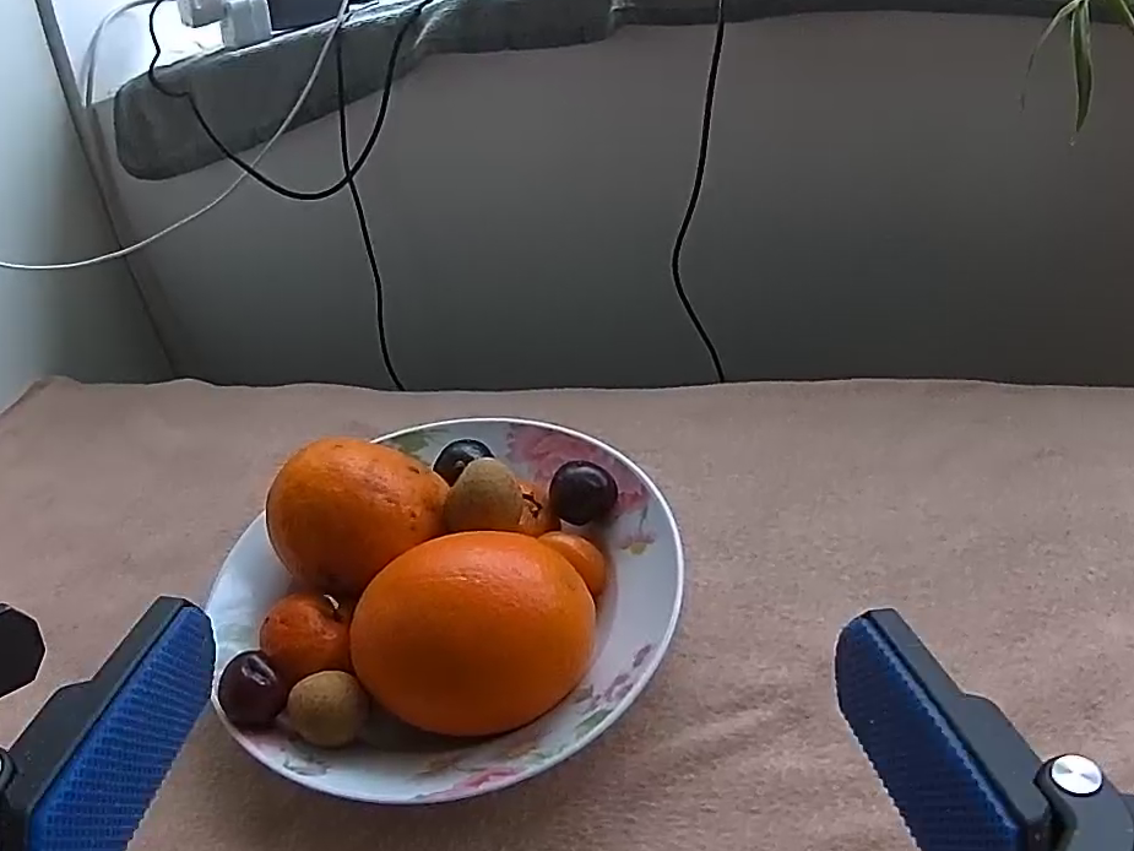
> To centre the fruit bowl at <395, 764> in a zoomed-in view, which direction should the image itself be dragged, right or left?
Right.
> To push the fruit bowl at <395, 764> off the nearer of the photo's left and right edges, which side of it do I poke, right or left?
Right.
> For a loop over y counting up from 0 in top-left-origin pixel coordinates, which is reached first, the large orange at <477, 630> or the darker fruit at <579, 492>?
The darker fruit.
